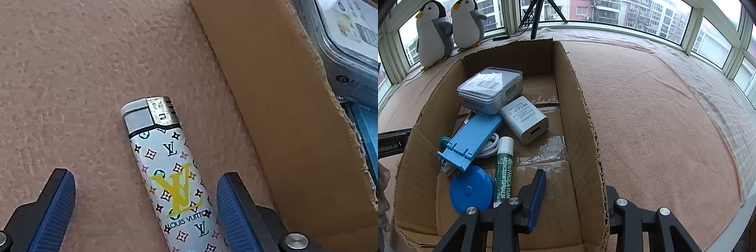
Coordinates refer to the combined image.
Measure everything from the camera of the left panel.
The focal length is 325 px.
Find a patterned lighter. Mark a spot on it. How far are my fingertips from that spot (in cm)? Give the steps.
Where the fingertips would meet: at (145, 174), depth: about 13.1 cm
Patterned lighter: at (178, 198), depth: about 12.2 cm
Forward = object depth - fingertip depth = 12.2 - 13.1 = -0.9 cm
Right of the fingertips: about 1.3 cm
Down from the fingertips: about 0.8 cm
Straight-line distance = sqrt(forward^2 + right^2 + down^2) = sqrt((-0.9)^2 + 1.3^2 + 0.8^2) = 1.8 cm
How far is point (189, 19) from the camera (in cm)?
18.1
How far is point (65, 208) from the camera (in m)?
0.106
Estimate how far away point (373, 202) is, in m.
0.075
